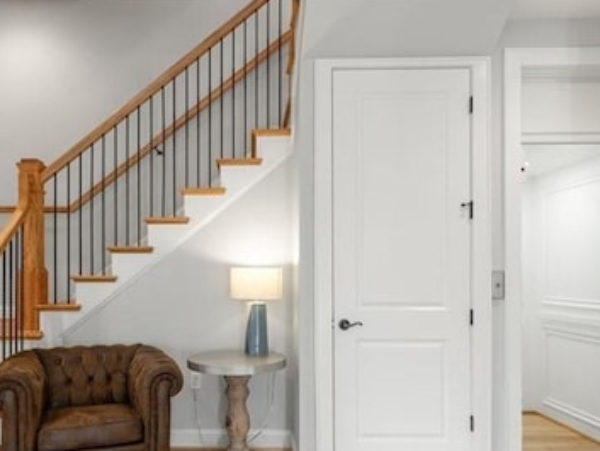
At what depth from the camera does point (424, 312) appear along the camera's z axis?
11.8 feet

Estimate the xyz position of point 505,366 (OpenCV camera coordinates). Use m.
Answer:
(1.25, 0.87, 3.65)

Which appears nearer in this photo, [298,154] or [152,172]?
[298,154]

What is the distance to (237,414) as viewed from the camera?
138 inches

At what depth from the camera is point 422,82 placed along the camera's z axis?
3695 mm

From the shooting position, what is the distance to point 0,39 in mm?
5182

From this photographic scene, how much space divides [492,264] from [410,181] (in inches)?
28.3

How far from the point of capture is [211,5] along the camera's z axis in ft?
17.9

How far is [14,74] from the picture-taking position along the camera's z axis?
17.0 feet

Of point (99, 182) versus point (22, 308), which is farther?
point (99, 182)

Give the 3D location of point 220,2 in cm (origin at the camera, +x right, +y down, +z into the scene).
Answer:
(-77, -209, 546)

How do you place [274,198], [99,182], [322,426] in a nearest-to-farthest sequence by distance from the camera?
1. [322,426]
2. [274,198]
3. [99,182]

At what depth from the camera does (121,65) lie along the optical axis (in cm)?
529

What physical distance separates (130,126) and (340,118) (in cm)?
245

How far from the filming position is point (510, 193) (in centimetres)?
372

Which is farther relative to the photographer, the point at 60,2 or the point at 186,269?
the point at 60,2

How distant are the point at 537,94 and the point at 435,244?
1260 mm

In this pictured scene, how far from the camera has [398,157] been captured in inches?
144

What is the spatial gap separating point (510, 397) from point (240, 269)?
1.84 meters

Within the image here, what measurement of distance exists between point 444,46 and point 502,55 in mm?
410

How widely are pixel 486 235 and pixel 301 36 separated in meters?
1.65

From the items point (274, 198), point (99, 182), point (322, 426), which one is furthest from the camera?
point (99, 182)

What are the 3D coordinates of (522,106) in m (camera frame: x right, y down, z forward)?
(1.44, -0.77, 4.02)
